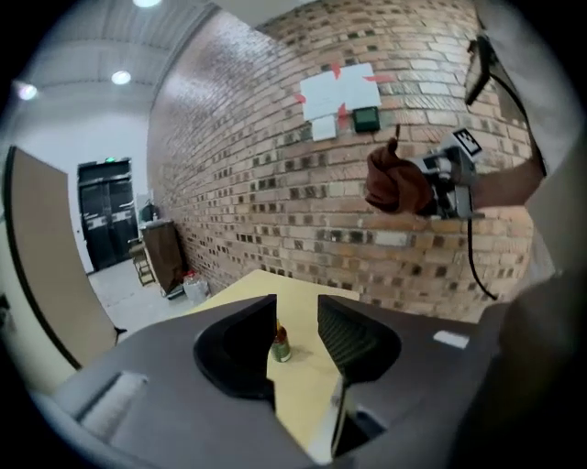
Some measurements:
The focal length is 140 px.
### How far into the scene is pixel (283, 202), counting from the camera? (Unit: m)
0.628 meters

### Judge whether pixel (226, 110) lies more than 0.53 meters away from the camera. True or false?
true

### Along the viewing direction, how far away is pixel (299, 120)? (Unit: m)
0.488 meters

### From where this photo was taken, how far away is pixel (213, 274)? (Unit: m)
1.279 meters

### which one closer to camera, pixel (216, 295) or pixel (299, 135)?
pixel (299, 135)

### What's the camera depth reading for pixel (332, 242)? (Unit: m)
0.559 meters

